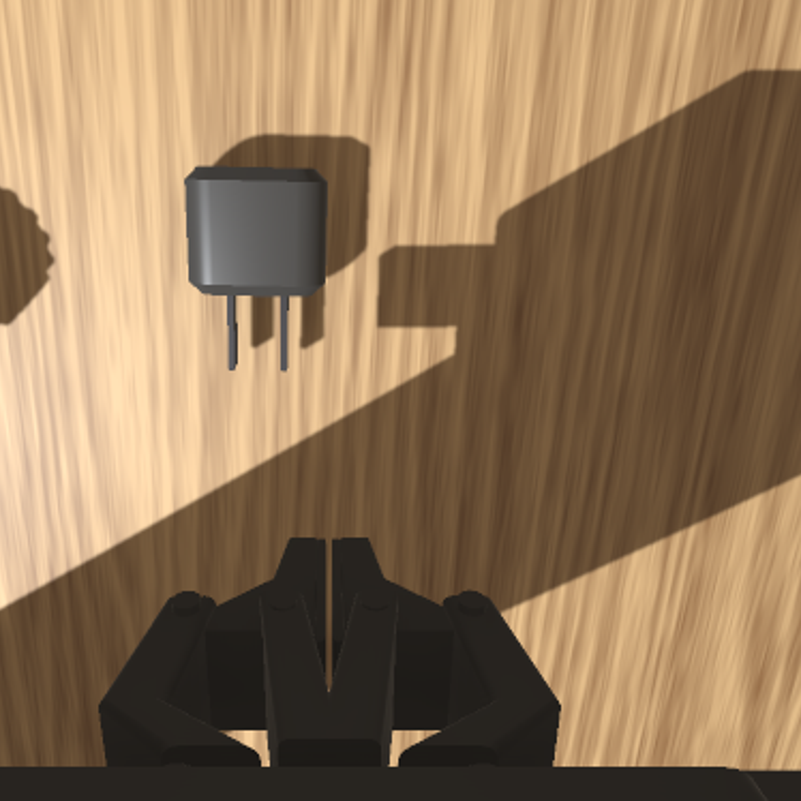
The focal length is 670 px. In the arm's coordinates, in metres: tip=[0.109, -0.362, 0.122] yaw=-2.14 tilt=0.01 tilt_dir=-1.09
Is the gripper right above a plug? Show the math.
Plug: at (255, 238)
Going straight down, the gripper lands at: (327, 464)
Gap right in the picture ≈ -0.016 m
Gap up in the picture ≈ 0.062 m
Picture right, in the arm's axes = (cos(yaw), sin(yaw)) = (cos(-2.14), sin(-2.14)) = (-0.539, -0.842)
Picture up, in the arm's axes = (-sin(yaw), cos(yaw)) = (0.842, -0.539)
Move = gap right × picture right + gap up × picture up = -0.016 × (-0.539, -0.842) + 0.062 × (0.842, -0.539) = (0.061, -0.020) m
New position = tip + move = (0.109, -0.362) + (0.061, -0.020) = (0.170, -0.382) m
Distance to move = √(0.061² + (-0.020)²) = 0.064 m
Lined up (within 0.02 m)? 0.064 ≥ 0.02, so no
